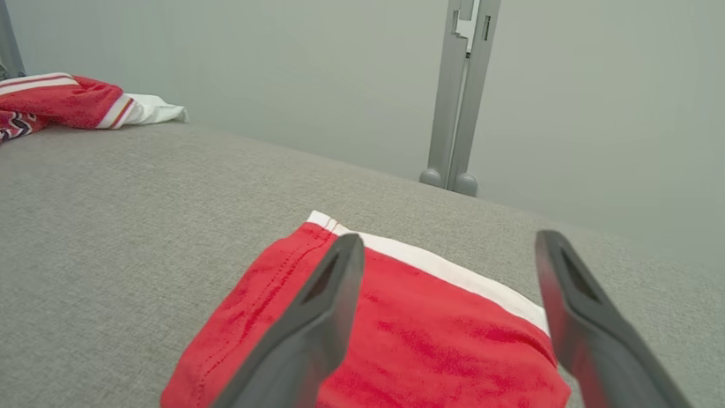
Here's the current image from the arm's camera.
So is pixel column 148, row 361 further from the camera than 4.9 inches, would you say? (Y/N) Y.
Please tell me whether pixel column 711, row 119 or pixel column 715, row 275 is farther from the camera. Pixel column 711, row 119.
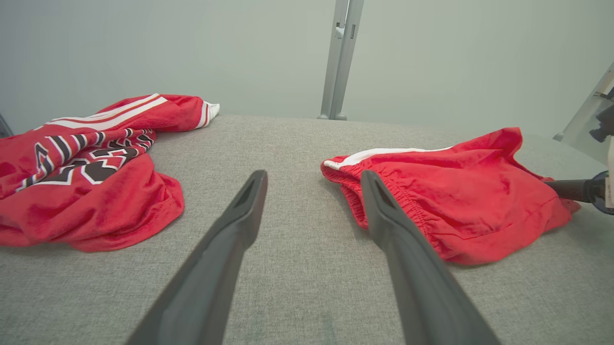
So is pixel column 53, row 150 further from the camera than 3.2 inches, would you say? (Y/N) Y.
Please tell me whether pixel column 530, row 320 or pixel column 247, row 75 is farther from the camera. Pixel column 247, row 75.
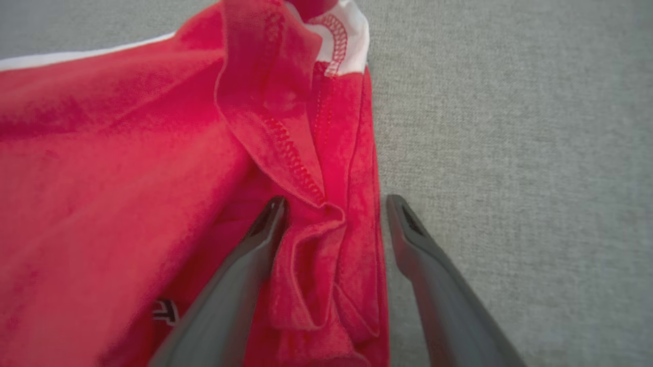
So is pixel column 557, row 320 further from the camera than 2 inches, would you say? (Y/N) Y.
